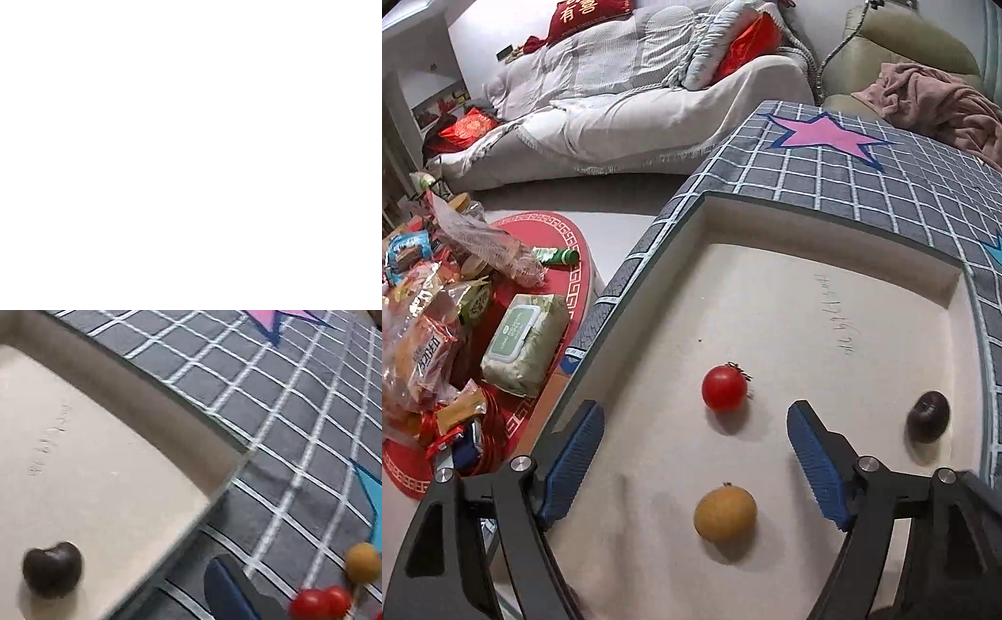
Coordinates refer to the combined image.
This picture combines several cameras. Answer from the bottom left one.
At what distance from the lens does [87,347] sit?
0.738 feet

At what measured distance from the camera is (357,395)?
35.4 centimetres

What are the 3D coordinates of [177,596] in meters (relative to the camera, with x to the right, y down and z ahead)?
(-0.004, 0.065, 0.175)

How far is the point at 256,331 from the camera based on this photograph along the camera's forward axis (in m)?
0.359

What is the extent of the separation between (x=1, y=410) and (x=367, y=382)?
0.375 m

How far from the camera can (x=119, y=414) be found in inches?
8.91

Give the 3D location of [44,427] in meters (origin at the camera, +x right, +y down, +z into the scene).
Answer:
(-0.087, -0.022, 0.204)

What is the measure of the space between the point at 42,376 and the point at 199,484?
0.128 metres

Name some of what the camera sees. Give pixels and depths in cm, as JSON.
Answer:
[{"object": "dark plum", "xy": [51, 569], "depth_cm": 13.9}, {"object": "cloth", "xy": [199, 341], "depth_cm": 31.5}, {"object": "shallow white tray", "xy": [80, 465], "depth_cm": 19.7}]

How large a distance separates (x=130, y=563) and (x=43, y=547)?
4.4 centimetres

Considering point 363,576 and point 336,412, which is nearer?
point 363,576

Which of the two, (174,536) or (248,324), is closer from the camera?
(174,536)

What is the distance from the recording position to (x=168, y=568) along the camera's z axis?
0.182 meters

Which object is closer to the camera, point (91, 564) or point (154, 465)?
point (91, 564)

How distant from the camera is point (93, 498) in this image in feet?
0.617

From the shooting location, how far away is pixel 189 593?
178mm

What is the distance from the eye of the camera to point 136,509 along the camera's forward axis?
194 mm

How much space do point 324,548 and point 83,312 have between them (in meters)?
0.269
